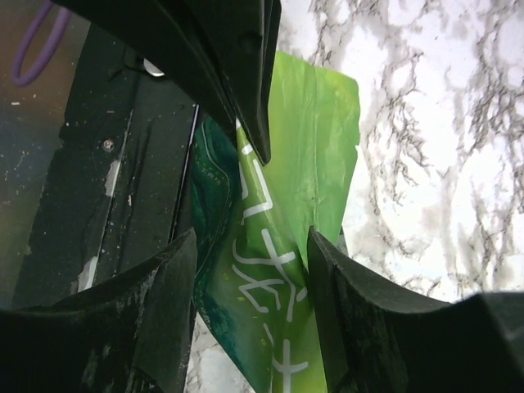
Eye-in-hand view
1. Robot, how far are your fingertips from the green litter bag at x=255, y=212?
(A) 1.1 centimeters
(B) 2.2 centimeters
(B) 2.2 centimeters
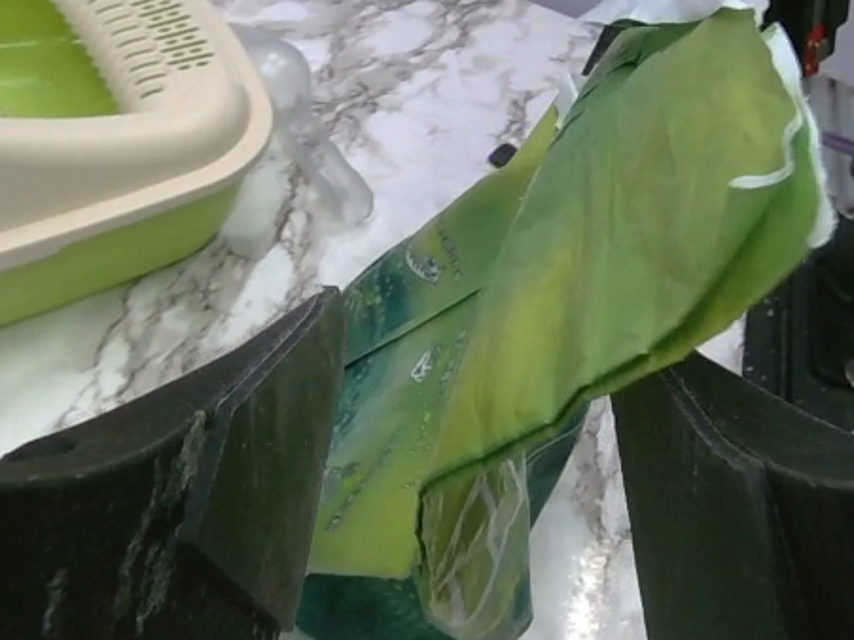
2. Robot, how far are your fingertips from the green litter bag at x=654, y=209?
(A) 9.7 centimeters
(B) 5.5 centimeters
(B) 5.5 centimeters
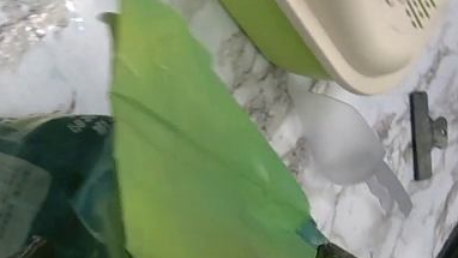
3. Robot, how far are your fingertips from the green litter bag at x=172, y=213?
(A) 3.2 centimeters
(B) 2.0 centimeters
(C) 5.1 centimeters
(A) 3.2 centimeters
